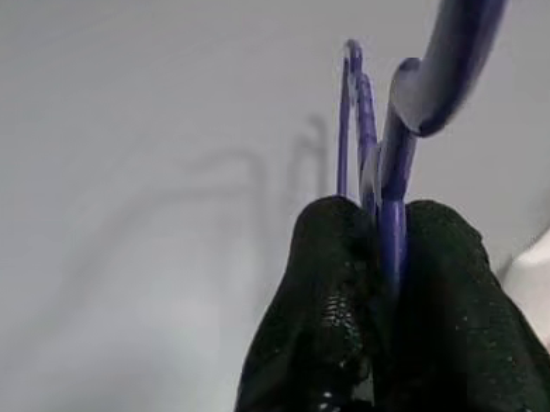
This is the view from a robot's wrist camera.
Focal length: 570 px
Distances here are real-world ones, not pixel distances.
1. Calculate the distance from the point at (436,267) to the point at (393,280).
7mm
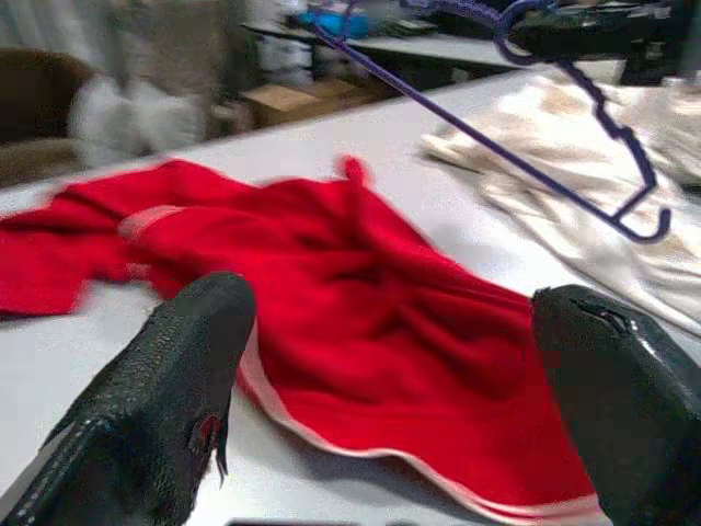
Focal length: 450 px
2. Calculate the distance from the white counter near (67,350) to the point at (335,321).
176mm
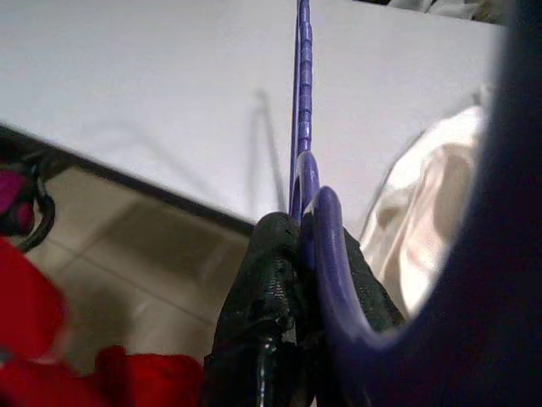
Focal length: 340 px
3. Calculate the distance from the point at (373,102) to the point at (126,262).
863mm
